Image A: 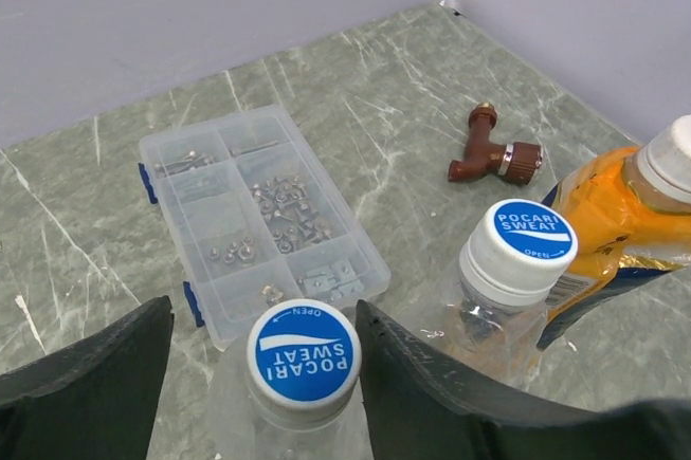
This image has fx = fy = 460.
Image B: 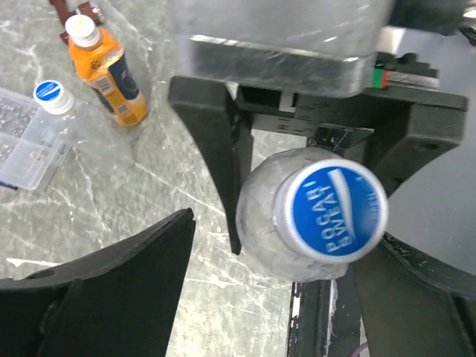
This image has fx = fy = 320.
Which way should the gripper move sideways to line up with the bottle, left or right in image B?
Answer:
left
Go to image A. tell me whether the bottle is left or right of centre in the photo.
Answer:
right
